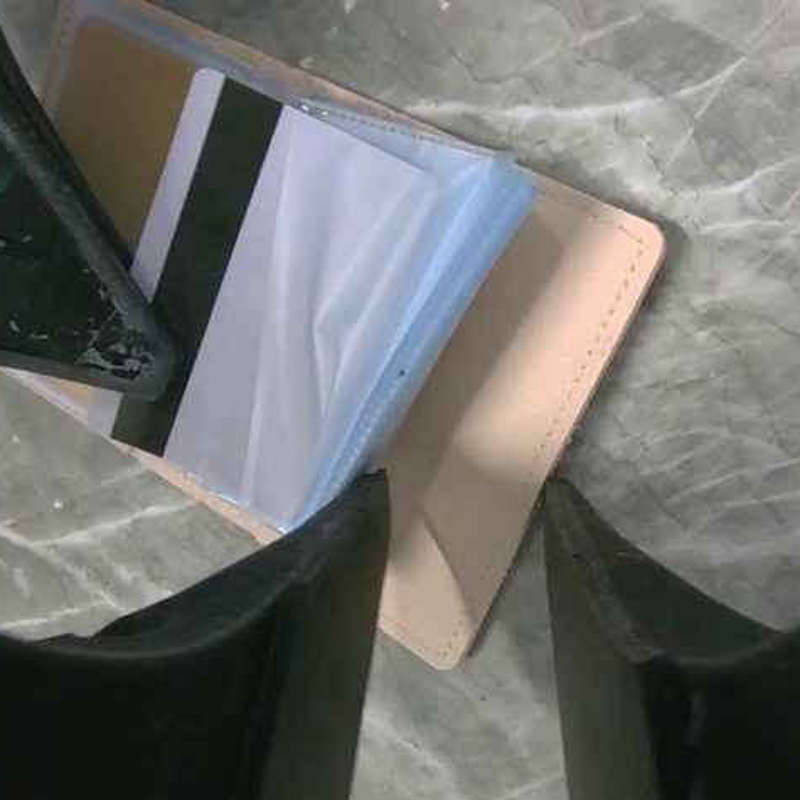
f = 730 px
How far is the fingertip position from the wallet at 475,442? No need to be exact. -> Roughly 1cm
